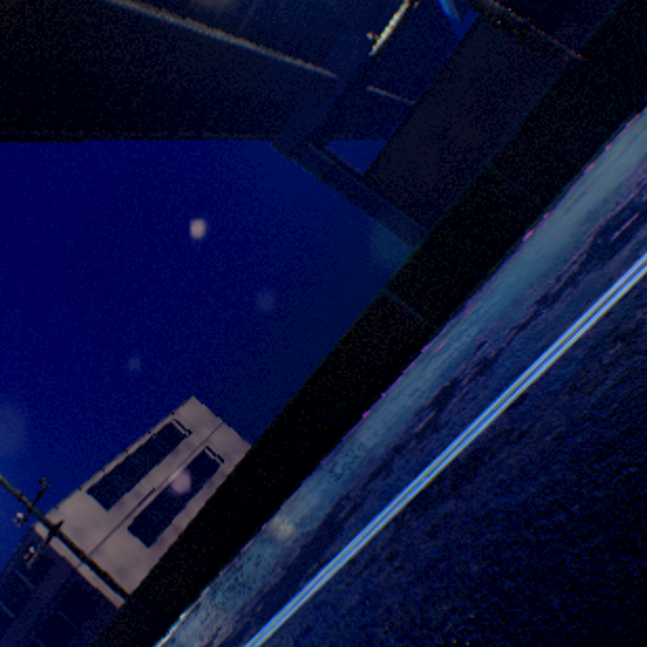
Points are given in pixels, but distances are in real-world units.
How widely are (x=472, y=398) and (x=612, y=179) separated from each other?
13.4 ft

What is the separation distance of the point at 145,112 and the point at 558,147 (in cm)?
2121

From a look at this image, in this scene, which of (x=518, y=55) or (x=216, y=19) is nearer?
(x=518, y=55)

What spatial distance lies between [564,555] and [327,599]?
3.18 meters

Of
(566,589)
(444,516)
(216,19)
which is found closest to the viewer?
(566,589)

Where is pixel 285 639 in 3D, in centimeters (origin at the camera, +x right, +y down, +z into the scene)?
(-37, 283, 598)

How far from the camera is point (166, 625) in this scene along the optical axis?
17028mm

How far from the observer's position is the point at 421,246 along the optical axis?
13239mm

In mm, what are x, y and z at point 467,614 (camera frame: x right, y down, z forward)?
(658, 1409, 3408)

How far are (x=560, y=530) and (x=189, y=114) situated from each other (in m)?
32.1

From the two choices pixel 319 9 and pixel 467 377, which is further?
pixel 319 9

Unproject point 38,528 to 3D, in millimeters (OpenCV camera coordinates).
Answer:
(-14164, 10233, 30970)

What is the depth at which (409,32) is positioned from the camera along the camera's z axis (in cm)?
5593

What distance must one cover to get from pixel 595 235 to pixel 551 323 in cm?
168

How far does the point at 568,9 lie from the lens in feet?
70.2

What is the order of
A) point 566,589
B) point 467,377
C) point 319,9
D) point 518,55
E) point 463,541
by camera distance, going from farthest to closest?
point 319,9 > point 518,55 > point 467,377 > point 463,541 > point 566,589

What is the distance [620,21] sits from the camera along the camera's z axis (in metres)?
11.8

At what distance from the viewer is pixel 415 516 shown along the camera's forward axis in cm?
543

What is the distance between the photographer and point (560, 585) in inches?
116

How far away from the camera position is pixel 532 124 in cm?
1236

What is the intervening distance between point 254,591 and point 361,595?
4940mm

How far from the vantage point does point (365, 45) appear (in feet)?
151

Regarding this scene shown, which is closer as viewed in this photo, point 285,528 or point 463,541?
point 463,541
